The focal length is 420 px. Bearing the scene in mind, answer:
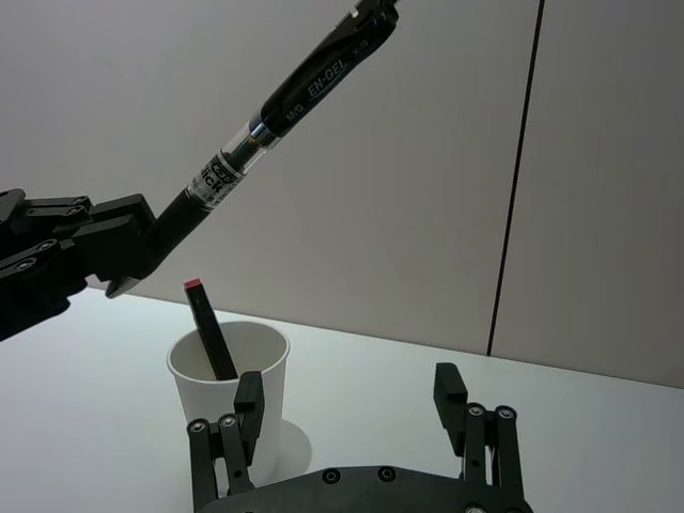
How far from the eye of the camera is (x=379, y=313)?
1.809 ft

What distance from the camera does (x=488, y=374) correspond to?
0.488 meters

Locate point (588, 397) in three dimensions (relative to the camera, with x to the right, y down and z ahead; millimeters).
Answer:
(270, 152, 452)

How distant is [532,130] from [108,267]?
1.351 ft

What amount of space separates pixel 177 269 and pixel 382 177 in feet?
1.107

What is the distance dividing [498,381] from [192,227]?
1.417ft

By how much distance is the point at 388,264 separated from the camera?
52.4 centimetres

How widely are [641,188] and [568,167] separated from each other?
0.071 m

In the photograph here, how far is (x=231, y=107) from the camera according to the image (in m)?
0.509

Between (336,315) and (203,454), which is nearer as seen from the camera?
(203,454)

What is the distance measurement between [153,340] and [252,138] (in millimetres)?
486

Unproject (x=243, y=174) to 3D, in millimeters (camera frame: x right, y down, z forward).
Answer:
(-32, -27, 139)

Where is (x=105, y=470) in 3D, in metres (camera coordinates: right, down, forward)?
(-0.199, 0.182, 0.355)

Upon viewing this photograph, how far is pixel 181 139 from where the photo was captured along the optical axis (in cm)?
54.5

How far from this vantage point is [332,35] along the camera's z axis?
120mm

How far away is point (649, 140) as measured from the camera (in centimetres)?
39.4

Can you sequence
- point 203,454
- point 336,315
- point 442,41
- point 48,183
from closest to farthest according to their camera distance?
point 203,454, point 442,41, point 336,315, point 48,183

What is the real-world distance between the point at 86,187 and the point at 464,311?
56.3cm

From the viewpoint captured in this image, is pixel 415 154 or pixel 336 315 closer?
pixel 415 154

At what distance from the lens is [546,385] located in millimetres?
471

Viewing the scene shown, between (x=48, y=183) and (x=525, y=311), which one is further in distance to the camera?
(x=48, y=183)

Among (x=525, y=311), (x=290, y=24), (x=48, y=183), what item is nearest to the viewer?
(x=290, y=24)

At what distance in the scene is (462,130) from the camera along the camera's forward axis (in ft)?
1.456
